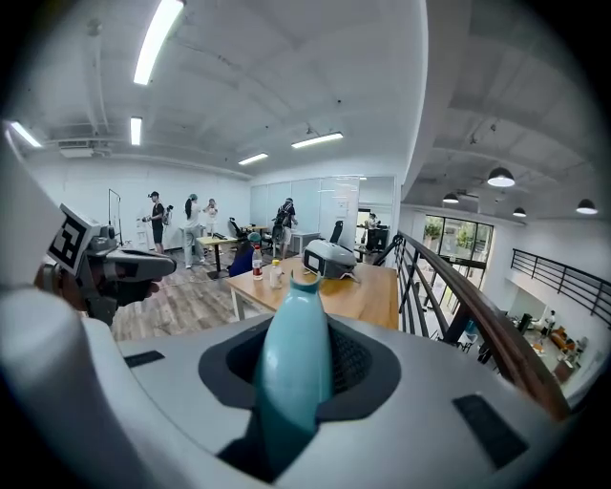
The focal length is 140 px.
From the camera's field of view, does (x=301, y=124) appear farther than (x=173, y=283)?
Yes

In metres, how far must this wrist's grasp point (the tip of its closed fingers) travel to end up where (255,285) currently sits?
0.838

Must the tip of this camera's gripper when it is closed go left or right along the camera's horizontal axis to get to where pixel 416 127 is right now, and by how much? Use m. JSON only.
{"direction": "right", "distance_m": 1.205}

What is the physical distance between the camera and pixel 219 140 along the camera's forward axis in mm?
3802

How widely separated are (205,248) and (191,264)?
1319 millimetres

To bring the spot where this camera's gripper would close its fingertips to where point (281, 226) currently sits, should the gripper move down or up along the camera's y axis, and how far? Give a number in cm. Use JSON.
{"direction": "up", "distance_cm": 42.7}

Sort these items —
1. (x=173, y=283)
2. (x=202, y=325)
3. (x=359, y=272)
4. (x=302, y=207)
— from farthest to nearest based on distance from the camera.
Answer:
(x=302, y=207) → (x=173, y=283) → (x=202, y=325) → (x=359, y=272)

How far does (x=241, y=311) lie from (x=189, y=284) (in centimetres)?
195.5

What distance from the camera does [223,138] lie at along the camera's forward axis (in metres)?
3.665

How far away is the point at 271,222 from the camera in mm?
5149

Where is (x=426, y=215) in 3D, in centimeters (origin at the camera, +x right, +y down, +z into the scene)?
(486.9, -110.1, 469.5)

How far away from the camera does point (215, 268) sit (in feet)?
9.418

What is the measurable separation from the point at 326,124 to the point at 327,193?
184.2cm

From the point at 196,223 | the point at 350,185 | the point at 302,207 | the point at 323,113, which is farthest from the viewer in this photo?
the point at 302,207

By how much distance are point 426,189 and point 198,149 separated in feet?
26.608

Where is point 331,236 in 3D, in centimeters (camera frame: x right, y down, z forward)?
(72.0, -17.1, 373.2)

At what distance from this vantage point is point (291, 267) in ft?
3.896

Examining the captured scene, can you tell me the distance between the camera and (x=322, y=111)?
257.5 cm

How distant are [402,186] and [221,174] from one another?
5.936m

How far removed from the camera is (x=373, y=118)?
2.427 metres

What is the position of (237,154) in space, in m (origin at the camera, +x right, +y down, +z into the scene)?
(-2.601, -3.443, 4.782)

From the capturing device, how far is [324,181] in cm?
399.9

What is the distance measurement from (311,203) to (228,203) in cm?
334.8

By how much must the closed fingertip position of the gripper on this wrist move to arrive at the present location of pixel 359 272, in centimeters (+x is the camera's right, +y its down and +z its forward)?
(45.2, 18.8, 100.2)

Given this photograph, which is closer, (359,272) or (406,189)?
(359,272)

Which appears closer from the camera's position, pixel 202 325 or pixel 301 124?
pixel 202 325

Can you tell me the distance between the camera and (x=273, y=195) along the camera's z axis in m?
5.038
